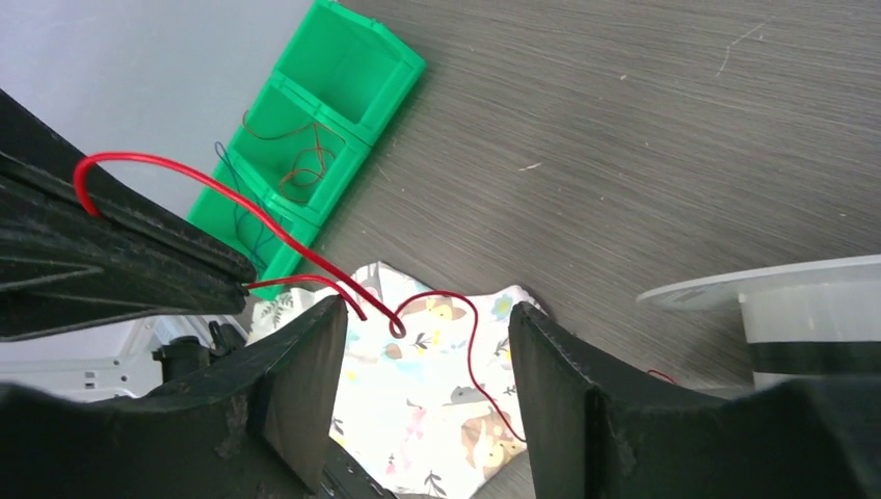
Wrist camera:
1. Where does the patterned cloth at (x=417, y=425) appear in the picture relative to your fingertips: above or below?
The patterned cloth at (x=417, y=425) appears below the fingertips in the picture.
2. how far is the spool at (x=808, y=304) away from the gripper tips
Around 20.9 cm to the spool at (x=808, y=304).
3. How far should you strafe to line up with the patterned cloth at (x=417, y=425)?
My estimate is 1.5 cm left.
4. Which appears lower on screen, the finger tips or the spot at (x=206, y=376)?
In the photo, the spot at (x=206, y=376) appears lower than the finger tips.
